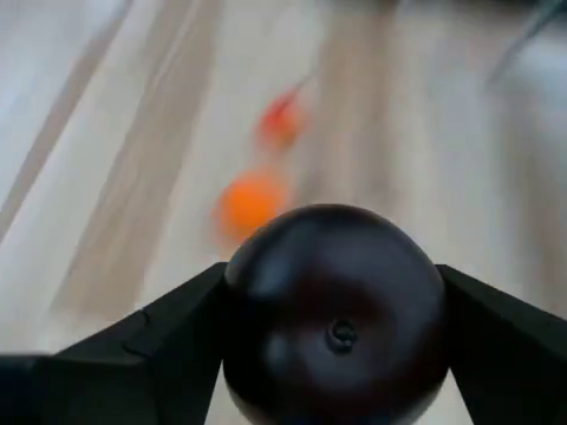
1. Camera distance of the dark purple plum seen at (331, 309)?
7.9 cm
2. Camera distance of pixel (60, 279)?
22.8 cm
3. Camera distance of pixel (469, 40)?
39.6 cm
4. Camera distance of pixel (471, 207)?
29.2 cm
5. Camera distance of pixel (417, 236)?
27.3 cm
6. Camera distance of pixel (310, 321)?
7.9 cm
